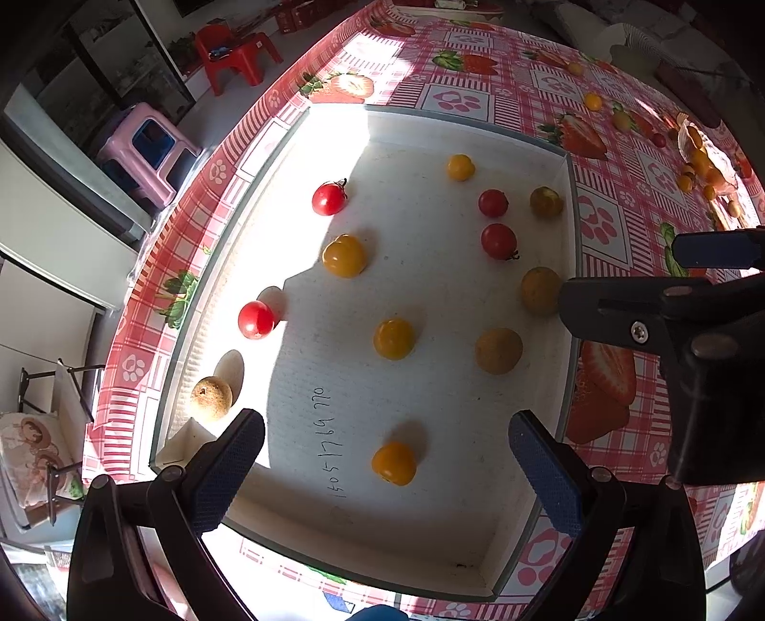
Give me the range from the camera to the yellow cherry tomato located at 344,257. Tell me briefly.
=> Depth: 0.155 m.
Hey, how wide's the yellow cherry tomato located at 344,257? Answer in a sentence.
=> I'd put it at 0.023 m.
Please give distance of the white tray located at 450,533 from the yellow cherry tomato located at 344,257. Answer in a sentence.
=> I'd say 0.164 m.
